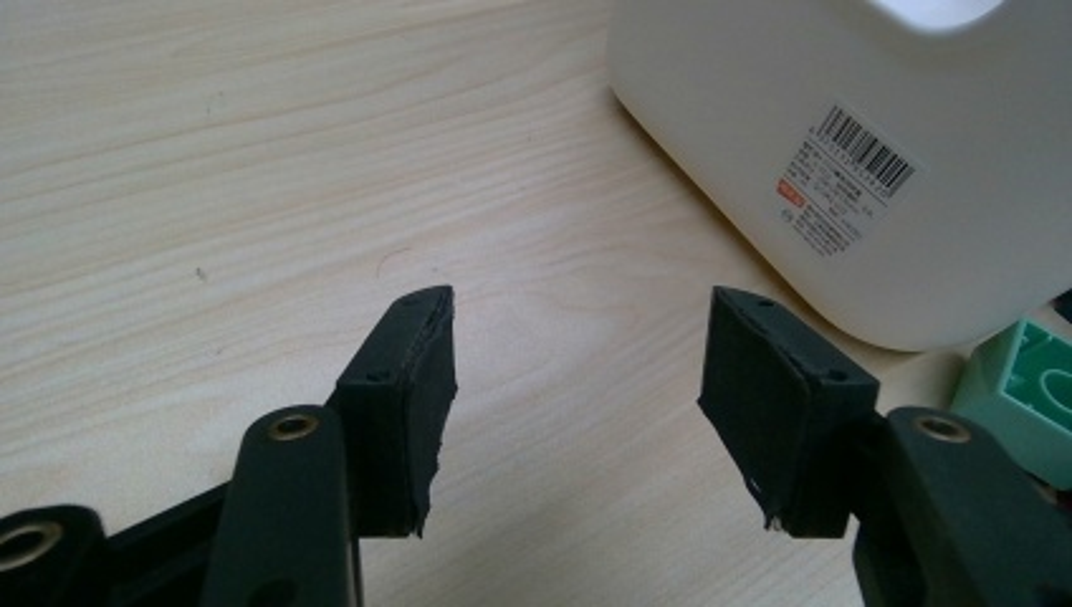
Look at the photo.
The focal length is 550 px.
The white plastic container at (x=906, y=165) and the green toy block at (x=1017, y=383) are 7.6 cm apart.
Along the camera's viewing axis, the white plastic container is 12.2 cm out.
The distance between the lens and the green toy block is 14.8 cm.
